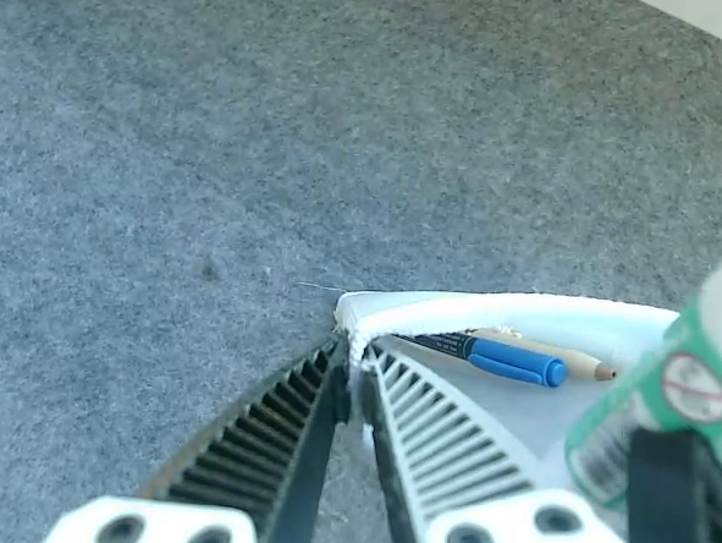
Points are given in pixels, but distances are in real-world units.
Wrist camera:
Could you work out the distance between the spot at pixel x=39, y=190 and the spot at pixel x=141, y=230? 6.5 centimeters.
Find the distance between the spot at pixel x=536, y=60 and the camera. 37.8 centimeters.
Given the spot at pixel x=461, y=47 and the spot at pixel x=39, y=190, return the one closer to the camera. The spot at pixel x=39, y=190.
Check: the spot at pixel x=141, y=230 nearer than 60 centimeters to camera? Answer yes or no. Yes.
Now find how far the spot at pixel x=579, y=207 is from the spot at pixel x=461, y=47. 13.6 centimeters.
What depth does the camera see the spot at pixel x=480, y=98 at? 36.5 centimeters.
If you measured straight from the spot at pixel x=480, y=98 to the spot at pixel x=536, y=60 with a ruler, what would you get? 5.2 centimeters.
